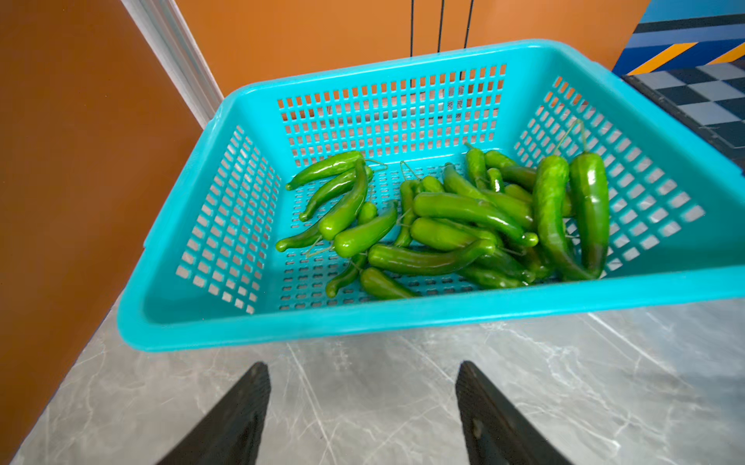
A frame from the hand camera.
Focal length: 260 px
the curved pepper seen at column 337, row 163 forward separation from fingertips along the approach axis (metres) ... 0.243
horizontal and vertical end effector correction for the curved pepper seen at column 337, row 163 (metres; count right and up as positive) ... [-0.032, 0.014]
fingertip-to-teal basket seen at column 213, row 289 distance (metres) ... 0.157
